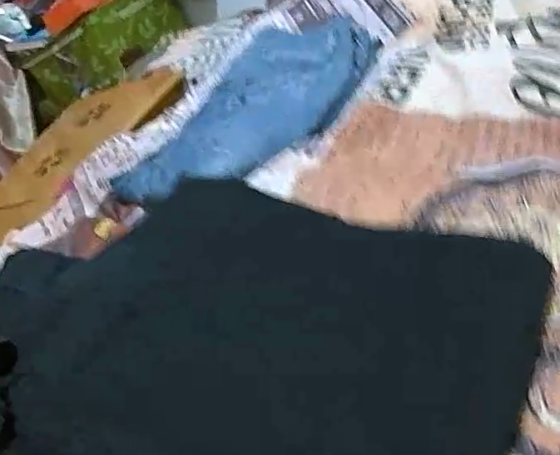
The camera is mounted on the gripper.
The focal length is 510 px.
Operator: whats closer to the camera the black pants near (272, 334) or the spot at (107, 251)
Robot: black pants near (272, 334)
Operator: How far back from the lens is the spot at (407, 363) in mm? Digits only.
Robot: 196
